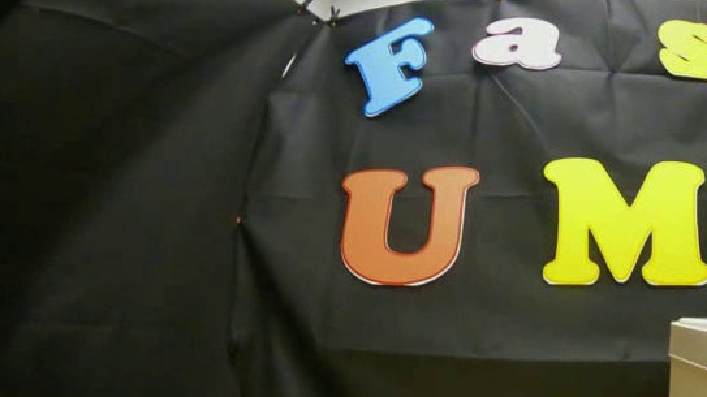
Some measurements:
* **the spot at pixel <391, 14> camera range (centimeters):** 122
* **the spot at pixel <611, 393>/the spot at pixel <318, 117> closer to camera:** spot at pixel <611, 393>
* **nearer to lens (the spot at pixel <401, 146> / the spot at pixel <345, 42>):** spot at pixel <401, 146>
